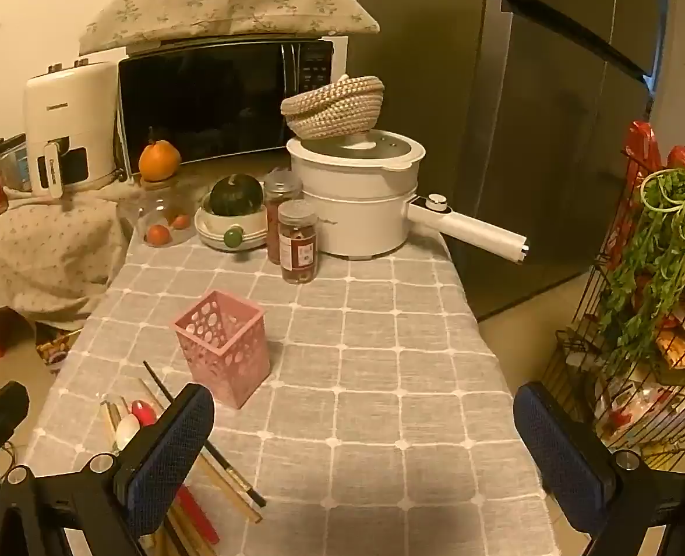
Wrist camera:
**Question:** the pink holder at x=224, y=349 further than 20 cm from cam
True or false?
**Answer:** True.

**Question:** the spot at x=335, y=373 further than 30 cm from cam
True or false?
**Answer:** True.

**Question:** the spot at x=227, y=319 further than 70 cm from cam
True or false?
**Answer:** False.

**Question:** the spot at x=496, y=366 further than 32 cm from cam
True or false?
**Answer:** True.

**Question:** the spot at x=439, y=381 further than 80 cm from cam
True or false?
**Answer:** False.

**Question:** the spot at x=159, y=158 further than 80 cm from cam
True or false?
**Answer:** False.

